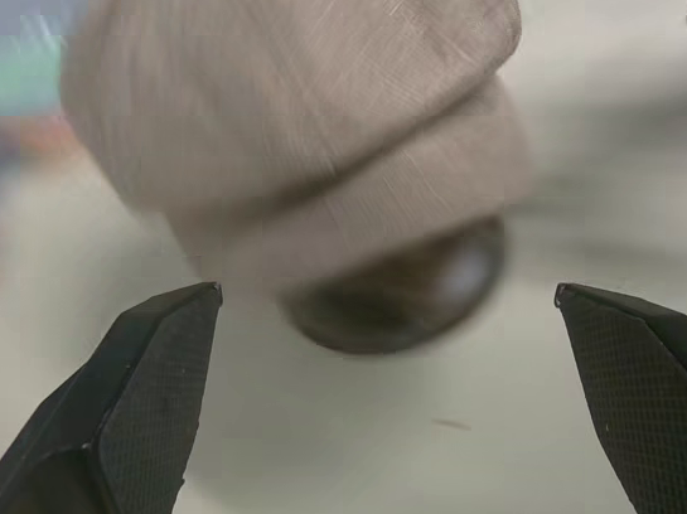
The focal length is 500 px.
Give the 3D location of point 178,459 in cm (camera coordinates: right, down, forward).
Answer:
(-2.6, 3.2, 7.9)

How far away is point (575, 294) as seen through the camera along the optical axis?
10.0 cm

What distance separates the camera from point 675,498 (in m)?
0.068

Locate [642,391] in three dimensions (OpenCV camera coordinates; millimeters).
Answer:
(46, 21, 76)

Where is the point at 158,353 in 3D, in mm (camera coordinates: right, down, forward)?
(-27, 14, 73)

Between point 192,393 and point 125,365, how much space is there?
0.071ft

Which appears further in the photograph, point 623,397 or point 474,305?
point 474,305

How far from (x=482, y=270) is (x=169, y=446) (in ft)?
0.873

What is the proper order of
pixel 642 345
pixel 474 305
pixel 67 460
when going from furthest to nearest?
pixel 474 305
pixel 642 345
pixel 67 460

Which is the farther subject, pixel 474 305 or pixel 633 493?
pixel 474 305

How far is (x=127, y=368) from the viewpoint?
0.066 metres

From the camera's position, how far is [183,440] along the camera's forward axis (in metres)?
0.081

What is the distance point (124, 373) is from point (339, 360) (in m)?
0.253

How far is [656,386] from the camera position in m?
0.073

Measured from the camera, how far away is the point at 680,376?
0.067 metres

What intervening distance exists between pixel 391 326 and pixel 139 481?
0.809 feet

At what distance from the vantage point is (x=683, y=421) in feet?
0.218

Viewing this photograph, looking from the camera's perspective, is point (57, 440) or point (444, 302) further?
point (444, 302)

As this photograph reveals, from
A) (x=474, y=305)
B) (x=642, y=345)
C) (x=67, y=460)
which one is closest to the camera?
(x=67, y=460)

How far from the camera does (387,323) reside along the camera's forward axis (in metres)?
0.307

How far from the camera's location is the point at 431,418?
265 millimetres
